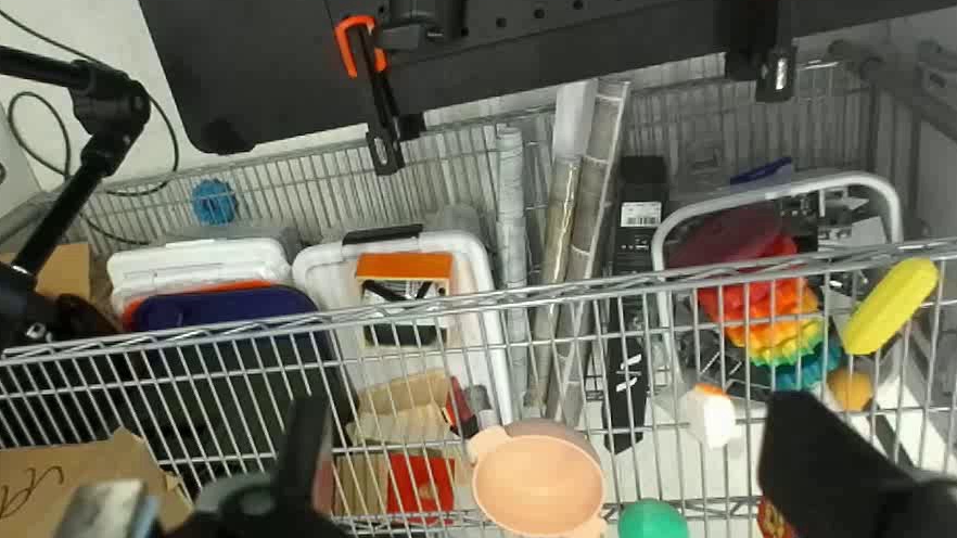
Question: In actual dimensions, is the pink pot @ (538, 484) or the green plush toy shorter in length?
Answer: green plush toy

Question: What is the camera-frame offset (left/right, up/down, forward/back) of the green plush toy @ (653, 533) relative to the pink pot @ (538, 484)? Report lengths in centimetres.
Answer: right by 11.4, down by 5.2, forward by 3.3

